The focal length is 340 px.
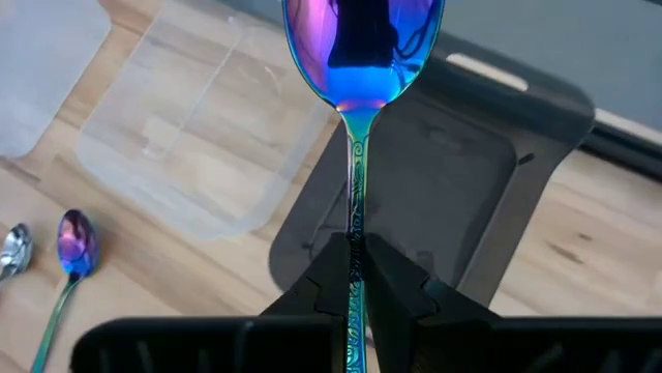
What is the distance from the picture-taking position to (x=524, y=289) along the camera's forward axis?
0.853 feet

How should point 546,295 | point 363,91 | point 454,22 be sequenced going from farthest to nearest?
point 454,22 > point 546,295 > point 363,91

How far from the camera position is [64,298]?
0.303m

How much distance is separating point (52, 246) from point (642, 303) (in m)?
0.499

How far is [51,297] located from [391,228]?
314 millimetres

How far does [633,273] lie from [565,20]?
21.6cm

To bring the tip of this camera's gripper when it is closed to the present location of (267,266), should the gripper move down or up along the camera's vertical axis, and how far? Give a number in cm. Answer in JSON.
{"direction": "down", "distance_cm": 4.9}

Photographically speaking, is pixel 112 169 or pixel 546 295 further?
pixel 112 169

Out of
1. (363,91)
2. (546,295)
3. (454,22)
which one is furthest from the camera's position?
(454,22)

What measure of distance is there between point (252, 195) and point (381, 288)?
23.2cm

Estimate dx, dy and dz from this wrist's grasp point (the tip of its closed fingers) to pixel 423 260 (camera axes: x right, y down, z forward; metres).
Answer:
(0.066, 0.040, 0.162)

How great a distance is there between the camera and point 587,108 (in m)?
0.215

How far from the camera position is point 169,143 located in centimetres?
31.9

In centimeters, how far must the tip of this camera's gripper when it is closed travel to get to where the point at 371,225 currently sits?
17.5

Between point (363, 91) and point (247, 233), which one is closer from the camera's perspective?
point (363, 91)

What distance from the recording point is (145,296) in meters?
0.296

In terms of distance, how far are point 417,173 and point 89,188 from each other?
307 mm

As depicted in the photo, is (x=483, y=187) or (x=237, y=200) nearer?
(x=483, y=187)

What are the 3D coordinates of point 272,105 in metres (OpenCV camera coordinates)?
(-0.052, -0.076, 0.312)

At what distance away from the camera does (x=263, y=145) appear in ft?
1.006

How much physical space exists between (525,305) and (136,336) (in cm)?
29.2

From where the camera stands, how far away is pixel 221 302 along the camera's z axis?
28.7 centimetres

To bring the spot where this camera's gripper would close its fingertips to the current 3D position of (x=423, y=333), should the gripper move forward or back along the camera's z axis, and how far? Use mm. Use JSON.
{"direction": "back", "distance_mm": 50}

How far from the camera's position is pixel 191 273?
0.966ft

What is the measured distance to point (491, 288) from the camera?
0.261 metres

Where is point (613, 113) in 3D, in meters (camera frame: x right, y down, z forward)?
(0.233, -0.060, 0.273)

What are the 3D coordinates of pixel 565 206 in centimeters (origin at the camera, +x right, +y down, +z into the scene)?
(18.9, 1.6, 26.7)
